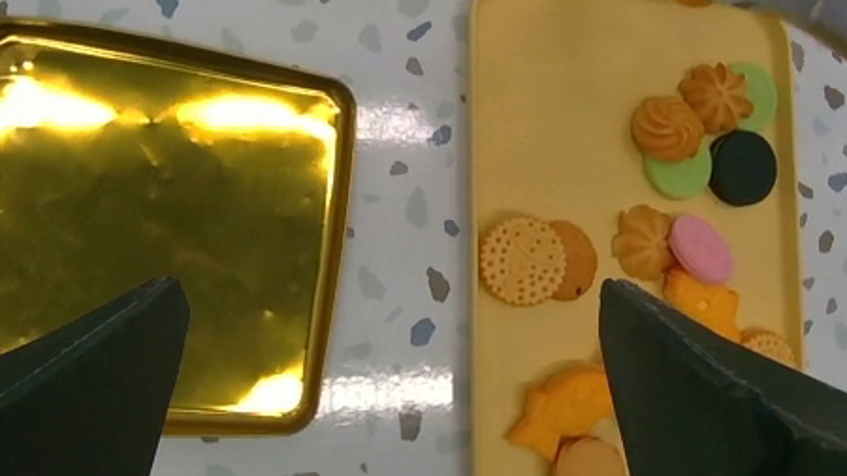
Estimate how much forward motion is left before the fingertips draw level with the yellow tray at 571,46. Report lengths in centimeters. 25.4
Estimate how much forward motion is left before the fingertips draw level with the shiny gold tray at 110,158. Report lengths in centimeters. 14.9
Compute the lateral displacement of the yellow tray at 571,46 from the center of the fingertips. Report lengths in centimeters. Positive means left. -9.1
